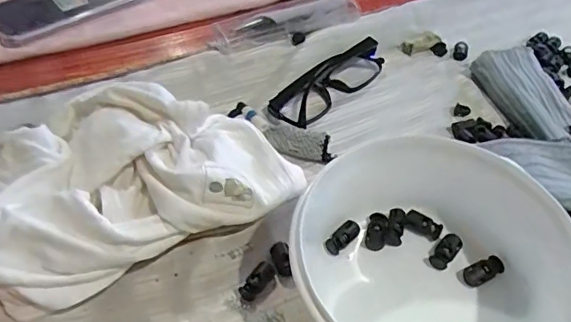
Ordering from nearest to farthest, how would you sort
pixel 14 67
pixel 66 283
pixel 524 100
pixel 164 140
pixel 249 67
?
pixel 66 283, pixel 164 140, pixel 524 100, pixel 249 67, pixel 14 67

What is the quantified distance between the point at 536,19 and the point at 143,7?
1.522ft

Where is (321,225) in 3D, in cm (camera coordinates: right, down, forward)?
(2.6, 4.6, 36.2)

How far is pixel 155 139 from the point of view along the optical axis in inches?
13.94

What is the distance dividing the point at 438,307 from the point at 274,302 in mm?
108

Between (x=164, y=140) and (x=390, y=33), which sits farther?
(x=390, y=33)

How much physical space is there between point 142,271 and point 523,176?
262 mm

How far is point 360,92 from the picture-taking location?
48.2 cm

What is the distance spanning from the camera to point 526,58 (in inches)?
18.45

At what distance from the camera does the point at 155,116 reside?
0.38 m

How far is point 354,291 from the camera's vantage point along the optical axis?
1.109ft

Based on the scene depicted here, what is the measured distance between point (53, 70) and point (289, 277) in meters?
0.37

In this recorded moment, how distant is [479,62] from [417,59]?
0.212 ft

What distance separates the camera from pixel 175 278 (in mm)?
349

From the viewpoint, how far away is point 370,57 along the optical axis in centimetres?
49.7

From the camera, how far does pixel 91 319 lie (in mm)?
325

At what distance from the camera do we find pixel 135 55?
0.54 metres

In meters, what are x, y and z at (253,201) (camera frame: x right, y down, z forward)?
(-0.023, 0.029, 0.351)

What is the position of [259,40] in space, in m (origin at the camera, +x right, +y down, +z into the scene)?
(-0.026, -0.122, 0.505)

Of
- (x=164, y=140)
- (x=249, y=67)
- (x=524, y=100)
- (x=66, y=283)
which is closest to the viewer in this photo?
(x=66, y=283)

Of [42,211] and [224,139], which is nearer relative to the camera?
[42,211]

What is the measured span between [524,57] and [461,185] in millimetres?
200

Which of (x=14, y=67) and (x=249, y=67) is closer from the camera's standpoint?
(x=249, y=67)
